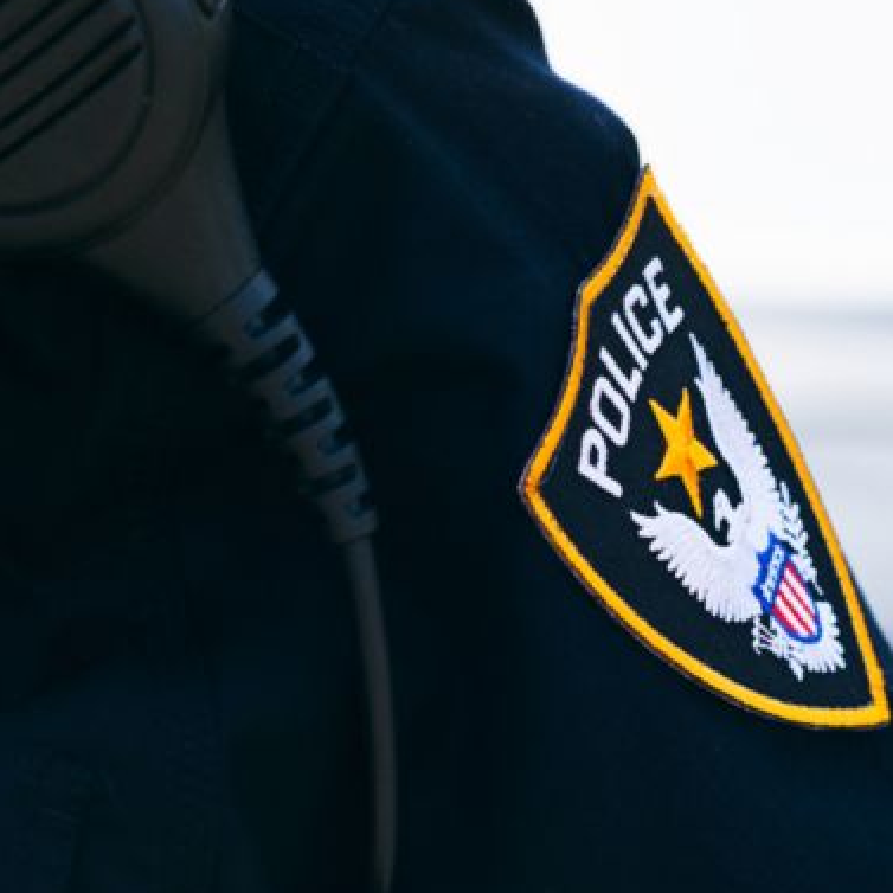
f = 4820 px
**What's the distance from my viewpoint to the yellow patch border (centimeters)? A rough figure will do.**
85 cm

